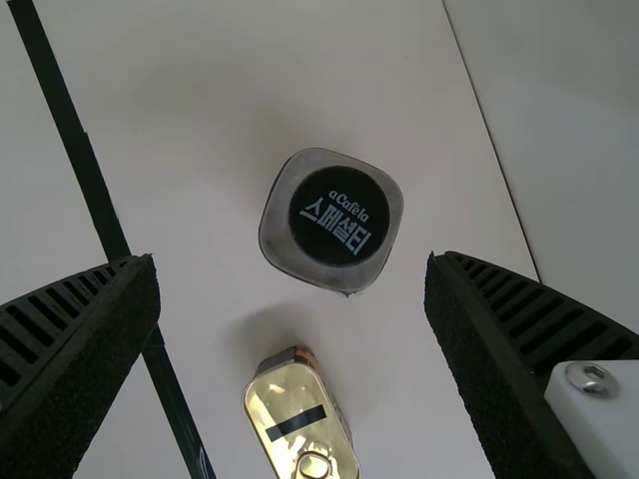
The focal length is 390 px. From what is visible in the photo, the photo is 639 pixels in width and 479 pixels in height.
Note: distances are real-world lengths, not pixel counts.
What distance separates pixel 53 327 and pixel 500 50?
0.302 metres

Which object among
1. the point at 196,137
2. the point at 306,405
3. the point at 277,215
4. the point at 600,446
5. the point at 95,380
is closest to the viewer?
the point at 600,446

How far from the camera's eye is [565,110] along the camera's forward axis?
234 millimetres

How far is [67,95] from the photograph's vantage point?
30.4 cm

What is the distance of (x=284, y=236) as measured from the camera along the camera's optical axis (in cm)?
17.8

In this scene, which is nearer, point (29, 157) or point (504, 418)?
point (504, 418)

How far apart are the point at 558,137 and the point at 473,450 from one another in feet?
0.819

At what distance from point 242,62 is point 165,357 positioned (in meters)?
0.241

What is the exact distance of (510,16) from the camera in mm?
250

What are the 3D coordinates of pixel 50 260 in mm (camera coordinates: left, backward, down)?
(212, -305, 17)

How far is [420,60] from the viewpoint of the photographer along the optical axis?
1.024ft

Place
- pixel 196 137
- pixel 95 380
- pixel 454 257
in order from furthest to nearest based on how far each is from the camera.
pixel 196 137 → pixel 454 257 → pixel 95 380

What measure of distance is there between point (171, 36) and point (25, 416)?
316 mm

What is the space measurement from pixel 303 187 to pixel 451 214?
200mm

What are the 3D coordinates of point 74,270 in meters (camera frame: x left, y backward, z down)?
(0.193, -0.306, 0.025)

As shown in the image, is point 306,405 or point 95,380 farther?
point 306,405

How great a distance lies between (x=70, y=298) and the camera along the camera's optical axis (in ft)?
0.291

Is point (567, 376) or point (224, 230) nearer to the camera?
point (567, 376)

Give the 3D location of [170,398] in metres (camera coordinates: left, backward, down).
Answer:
(0.119, -0.310, 0.127)

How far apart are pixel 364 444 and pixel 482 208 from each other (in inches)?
8.40

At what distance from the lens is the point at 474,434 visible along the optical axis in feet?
1.042

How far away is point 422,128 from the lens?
31.3cm

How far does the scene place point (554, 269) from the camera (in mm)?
299
